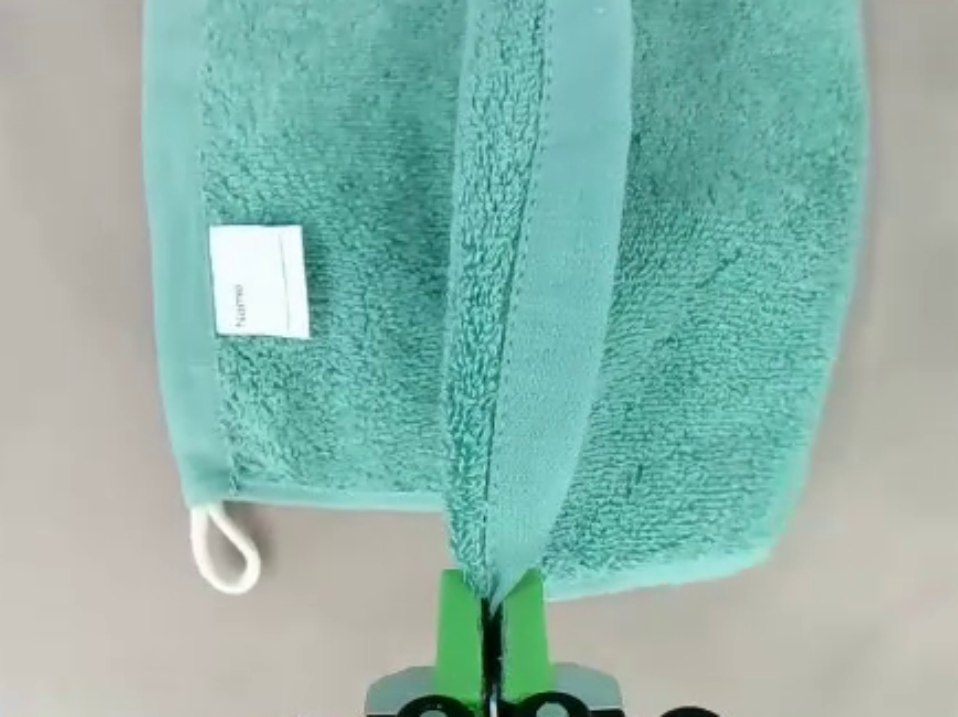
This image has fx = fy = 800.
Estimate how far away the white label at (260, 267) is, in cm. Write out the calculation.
Real size ≈ 3.1 cm
Edge pixels: (260, 226), (260, 336)
Apparent size = 336 - 226 = 110 px
Depth = focal length × real size / apparent size = 800 × 3.1 / 110 = 22.5 cm
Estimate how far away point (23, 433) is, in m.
0.234
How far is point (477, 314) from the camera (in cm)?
14.3
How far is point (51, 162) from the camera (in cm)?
20.4
